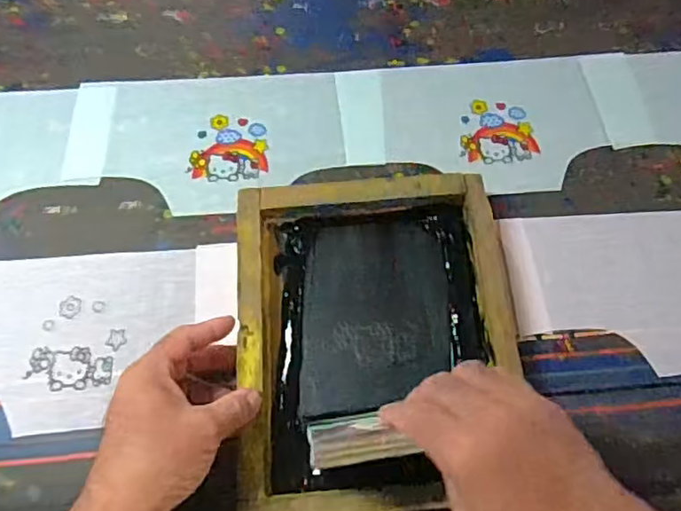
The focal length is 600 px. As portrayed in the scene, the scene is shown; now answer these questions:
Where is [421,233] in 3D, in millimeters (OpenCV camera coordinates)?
(77, -22, 563)

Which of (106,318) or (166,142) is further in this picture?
(166,142)

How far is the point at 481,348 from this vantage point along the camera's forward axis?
0.522 m

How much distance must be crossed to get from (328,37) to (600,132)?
31.5 centimetres

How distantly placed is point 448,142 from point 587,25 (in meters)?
0.241

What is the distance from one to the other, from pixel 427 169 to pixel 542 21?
0.250 meters

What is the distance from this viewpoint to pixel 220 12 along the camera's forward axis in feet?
2.241

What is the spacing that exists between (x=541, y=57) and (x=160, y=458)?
54.3 centimetres

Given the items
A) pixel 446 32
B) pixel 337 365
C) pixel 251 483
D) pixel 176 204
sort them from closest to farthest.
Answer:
pixel 251 483 < pixel 337 365 < pixel 176 204 < pixel 446 32

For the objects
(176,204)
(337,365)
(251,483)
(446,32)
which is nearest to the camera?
(251,483)

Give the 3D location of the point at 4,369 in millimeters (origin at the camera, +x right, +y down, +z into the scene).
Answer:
(-284, 94, 531)

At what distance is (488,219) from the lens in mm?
532

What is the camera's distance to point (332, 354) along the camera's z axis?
53.6 cm

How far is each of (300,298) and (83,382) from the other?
0.632 feet

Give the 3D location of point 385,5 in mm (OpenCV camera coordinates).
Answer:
(53, -295, 677)

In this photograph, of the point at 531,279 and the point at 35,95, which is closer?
the point at 531,279

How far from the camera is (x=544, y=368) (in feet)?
1.721

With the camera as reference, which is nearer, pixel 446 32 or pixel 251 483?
pixel 251 483

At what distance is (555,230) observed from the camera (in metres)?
0.570

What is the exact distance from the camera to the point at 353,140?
24.01 inches

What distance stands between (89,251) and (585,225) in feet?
1.553

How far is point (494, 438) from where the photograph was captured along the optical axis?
35.0cm

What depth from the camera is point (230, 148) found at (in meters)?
0.609
